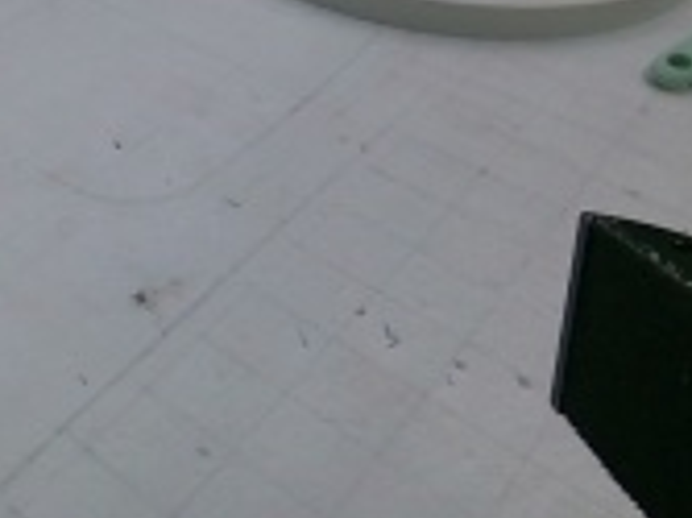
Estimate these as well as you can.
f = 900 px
Farther one, the surface at x=188, y=296 or the surface at x=615, y=155?
surface at x=615, y=155

Quick one: depth of the surface at x=536, y=312 in cm? No need to be exact.
23

Which one's nearer, the surface at x=126, y=180 or the surface at x=383, y=511?
surface at x=383, y=511

Depth of the surface at x=267, y=321 from the viewer in cm? No need to be exact.
22

